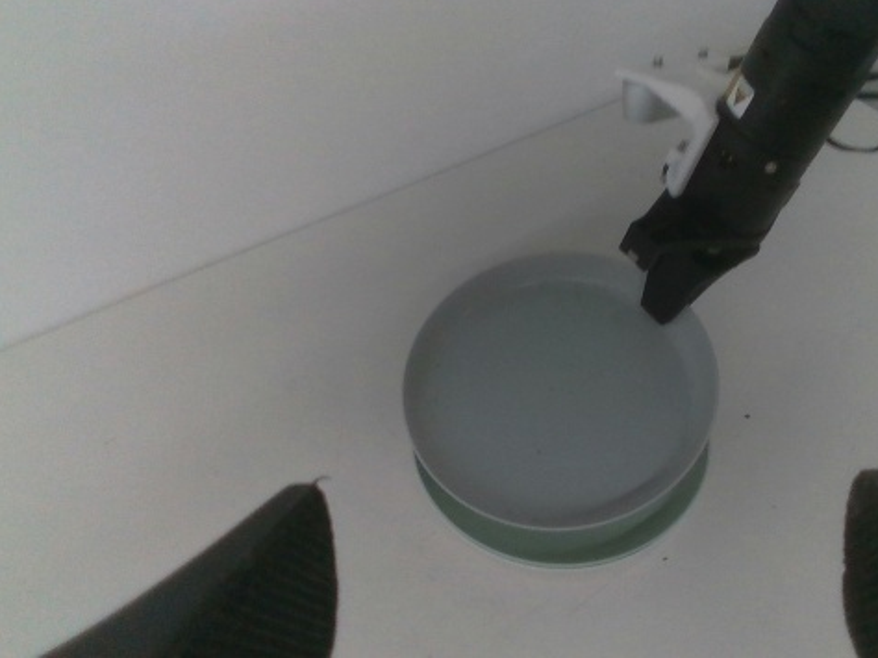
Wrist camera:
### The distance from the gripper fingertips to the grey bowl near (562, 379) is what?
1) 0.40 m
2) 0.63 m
1)

